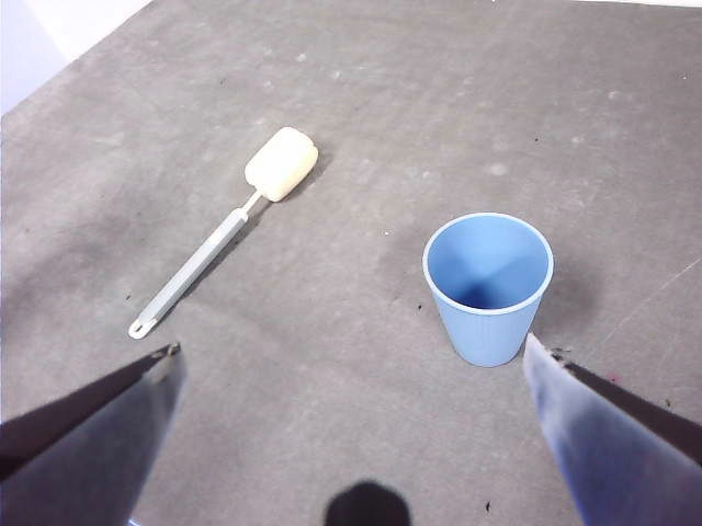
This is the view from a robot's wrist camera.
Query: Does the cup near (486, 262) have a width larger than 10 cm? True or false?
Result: False
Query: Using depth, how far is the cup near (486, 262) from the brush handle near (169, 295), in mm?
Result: I'd say 310 mm.
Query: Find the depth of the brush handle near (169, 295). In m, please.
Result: It's roughly 0.492 m from the lens.
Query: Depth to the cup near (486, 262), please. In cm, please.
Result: Roughly 37.5 cm.
